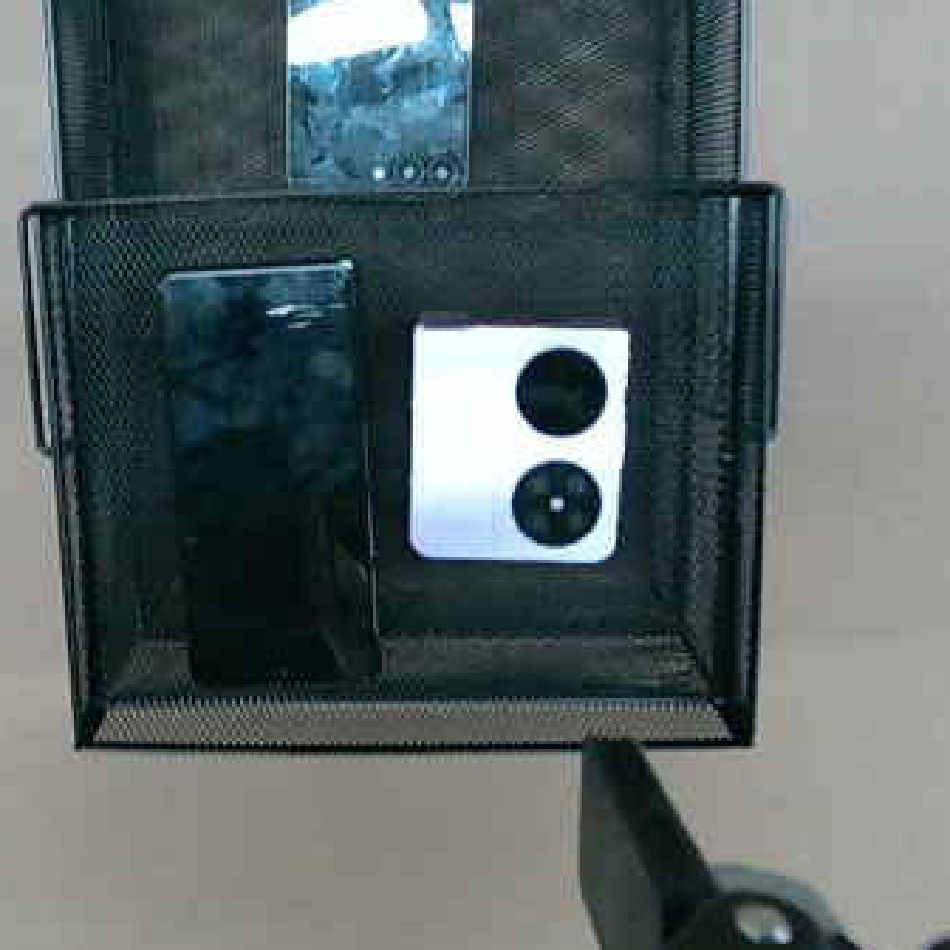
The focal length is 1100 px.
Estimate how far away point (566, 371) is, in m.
0.382
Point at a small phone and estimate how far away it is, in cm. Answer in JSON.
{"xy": [261, 340], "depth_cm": 39.1}
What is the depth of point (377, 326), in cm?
40.2
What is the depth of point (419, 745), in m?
0.390
